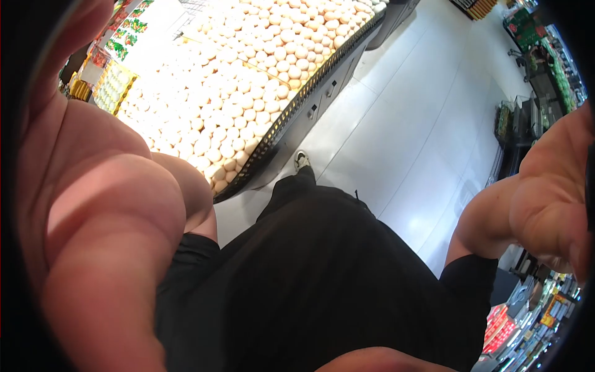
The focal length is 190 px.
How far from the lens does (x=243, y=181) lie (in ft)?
2.185

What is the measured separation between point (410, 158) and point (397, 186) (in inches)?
10.84

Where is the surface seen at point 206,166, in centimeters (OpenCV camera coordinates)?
(-33.8, -6.9, 56.3)

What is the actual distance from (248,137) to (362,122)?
1.112m

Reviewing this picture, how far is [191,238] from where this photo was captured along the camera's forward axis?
0.210 metres

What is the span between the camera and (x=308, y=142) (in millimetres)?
1499

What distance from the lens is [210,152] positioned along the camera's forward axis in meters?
0.557

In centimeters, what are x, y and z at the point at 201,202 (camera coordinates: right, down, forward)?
(-13.6, 1.9, 21.4)

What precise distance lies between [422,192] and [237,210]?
1584mm

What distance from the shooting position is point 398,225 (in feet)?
4.774

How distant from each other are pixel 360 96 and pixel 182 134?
1.407 meters

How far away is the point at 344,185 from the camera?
1.470 metres

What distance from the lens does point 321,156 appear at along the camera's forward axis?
4.852ft

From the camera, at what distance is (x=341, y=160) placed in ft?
4.734

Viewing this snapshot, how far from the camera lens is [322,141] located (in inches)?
57.80

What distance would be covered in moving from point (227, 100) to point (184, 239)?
51.3 cm

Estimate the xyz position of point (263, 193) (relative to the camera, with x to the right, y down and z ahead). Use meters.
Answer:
(-0.383, 0.055, 1.585)

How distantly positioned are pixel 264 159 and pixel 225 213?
0.931m
